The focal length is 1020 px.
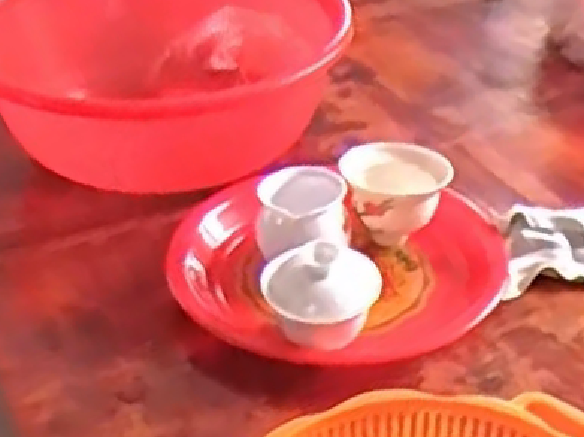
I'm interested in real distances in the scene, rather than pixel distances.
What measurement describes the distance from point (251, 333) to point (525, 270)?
0.22 metres

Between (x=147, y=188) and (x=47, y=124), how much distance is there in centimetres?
10.8

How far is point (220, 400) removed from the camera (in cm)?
70.7

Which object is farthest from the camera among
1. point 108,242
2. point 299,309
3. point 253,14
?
point 253,14

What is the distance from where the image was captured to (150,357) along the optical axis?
0.73m

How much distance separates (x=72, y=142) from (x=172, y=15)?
30.4 cm

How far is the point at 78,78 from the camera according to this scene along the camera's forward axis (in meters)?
1.06

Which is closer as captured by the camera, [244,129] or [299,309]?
[299,309]

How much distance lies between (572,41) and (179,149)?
0.50 meters

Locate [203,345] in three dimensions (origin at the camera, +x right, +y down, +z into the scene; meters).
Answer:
(-0.065, 0.094, 0.745)

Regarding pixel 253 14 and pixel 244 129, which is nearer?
pixel 244 129

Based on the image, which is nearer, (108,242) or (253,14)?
(108,242)

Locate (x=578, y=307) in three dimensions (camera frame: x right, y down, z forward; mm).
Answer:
(218, 68, 768)

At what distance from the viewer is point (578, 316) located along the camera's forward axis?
2.492ft

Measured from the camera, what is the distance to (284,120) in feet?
3.00

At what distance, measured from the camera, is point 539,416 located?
1.843 feet

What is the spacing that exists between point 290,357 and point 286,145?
11.06 inches

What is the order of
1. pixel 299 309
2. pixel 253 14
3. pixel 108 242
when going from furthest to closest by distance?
pixel 253 14 → pixel 108 242 → pixel 299 309

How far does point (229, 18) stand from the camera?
1.14 metres

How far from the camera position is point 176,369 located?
725mm

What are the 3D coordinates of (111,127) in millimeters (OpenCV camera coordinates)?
(-144, -71, 824)

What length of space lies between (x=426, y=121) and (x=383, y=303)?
0.37 metres

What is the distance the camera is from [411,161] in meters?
0.87
